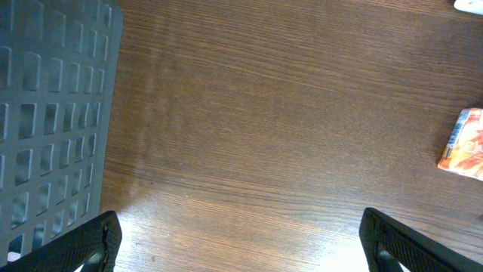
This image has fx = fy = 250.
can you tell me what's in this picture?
a brown wood-grain surface with a greyish basket full of rectangular holes on the left, part of an orange and white item on the right, and dark gripper fingers at the bottom corners.
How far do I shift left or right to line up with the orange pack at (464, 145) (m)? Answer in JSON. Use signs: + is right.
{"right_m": 0.252}
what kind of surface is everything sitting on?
a brown wood-grain surface
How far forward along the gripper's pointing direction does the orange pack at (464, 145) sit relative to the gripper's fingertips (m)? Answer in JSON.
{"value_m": 0.173}
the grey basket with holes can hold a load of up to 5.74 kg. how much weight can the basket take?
the basket can take up to 5.74 kg.
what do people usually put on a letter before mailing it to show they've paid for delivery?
a postage stamp
